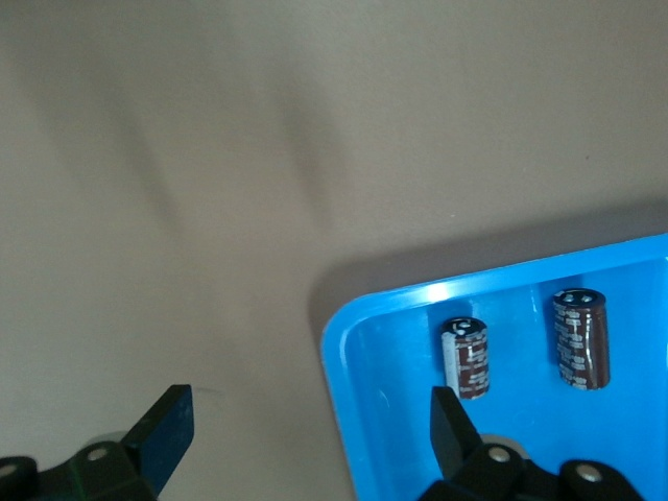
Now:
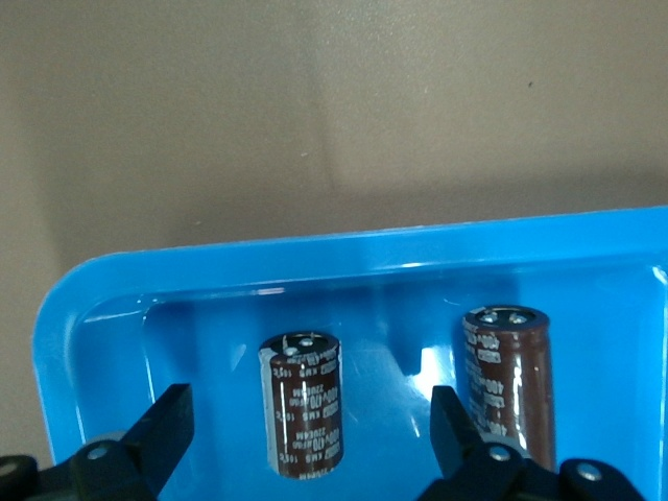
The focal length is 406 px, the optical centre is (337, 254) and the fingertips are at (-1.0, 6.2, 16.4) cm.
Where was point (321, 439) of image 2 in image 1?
[482, 377]
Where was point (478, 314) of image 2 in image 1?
[561, 296]
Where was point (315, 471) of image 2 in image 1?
[480, 394]
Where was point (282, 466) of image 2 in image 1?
[461, 393]
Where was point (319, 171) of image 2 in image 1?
[462, 224]
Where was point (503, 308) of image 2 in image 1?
[574, 290]
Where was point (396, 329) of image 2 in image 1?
[512, 310]
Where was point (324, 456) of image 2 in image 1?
[484, 386]
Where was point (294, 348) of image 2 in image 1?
[462, 329]
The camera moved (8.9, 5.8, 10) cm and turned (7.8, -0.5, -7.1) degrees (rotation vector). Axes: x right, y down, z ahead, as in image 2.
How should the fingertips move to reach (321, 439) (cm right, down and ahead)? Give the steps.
In image 1: (482, 377)
Lens distortion: small
Without the rotation = (482, 377) rotated by (-7.8, 0.5, 7.1) degrees = (473, 459)
Disparity in x = 473 - 321 = 152 px
Pixels from centre = 473 - 337 = 136 px
Depth = (focal length × move right - pixels from centre × move ahead) / disparity = (406 × 8.9 - 136 × 10) / 152 = (3613.4 - 1360) / 152 = 2253.4 / 152 = 14.8 cm
Right of the camera = (x - centre x) × depth / focal length = (321 - 337) × 14.8 / 406 = -0.6 cm
Down from the camera = (y - centre y) × depth / focal length = (439 - 254) × 14.8 / 406 = 6.7 cm
Offset = (right, down, depth) - fingertips = (-0.6, 6.7, 14.8) - (-1.0, 6.2, 16.4) = (0.4, 0.5, -1.6) cm
Between the fingers? yes
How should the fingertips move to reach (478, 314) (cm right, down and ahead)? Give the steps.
In image 1: (561, 296)
Lens distortion: small
Without the rotation = (561, 296) rotated by (-7.8, 0.5, 7.1) degrees = (562, 382)
Disparity in x = 562 - 478 = 84 px
Pixels from centre = 562 - 337 = 225 px
Depth = (focal length × move right - pixels from centre × move ahead) / disparity = (406 × 8.9 - 225 × 10) / 84 = (3613.4 - 2250) / 84 = 1363.4 / 84 = 16.2 cm
Right of the camera = (x - centre x) × depth / focal length = (478 - 337) × 16.2 / 406 = 5.6 cm
Down from the camera = (y - centre y) × depth / focal length = (314 - 254) × 16.2 / 406 = 2.4 cm
Offset = (right, down, depth) - fingertips = (5.6, 2.4, 16.2) - (-1.0, 6.2, 16.4) = (6.6, -3.8, -0.2) cm
Between the fingers? no
